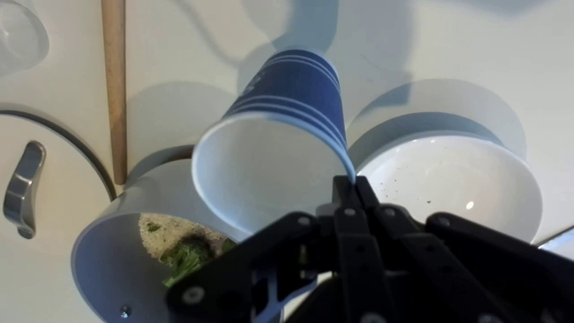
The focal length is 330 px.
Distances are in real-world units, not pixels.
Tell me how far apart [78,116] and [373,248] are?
38.2 cm

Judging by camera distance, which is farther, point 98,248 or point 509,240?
point 98,248

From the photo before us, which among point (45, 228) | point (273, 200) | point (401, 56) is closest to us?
point (273, 200)

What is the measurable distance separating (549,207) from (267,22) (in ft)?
1.120

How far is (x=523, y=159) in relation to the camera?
0.323 m

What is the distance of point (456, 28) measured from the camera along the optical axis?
276 millimetres

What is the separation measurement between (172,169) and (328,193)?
0.607 feet

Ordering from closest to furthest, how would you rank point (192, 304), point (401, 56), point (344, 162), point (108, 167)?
point (192, 304)
point (344, 162)
point (401, 56)
point (108, 167)

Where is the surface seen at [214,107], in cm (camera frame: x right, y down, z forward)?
(-7.8, -5.7, 33.9)

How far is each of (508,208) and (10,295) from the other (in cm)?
73.3

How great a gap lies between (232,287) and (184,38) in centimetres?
28.0

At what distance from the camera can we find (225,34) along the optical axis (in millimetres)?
303

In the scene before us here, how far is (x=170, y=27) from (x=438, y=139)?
0.258 metres

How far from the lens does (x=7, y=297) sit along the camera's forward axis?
55.0 cm

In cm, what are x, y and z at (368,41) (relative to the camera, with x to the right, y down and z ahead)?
(6.9, -10.7, 29.0)

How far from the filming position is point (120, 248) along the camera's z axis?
1.208ft

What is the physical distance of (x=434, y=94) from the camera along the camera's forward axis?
0.305 meters

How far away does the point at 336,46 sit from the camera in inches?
11.63

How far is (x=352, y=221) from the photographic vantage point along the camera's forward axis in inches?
4.77

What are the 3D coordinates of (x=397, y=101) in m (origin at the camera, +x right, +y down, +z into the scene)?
(0.103, -0.059, 0.312)

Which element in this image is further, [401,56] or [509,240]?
[401,56]

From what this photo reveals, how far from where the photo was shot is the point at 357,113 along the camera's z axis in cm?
32.3
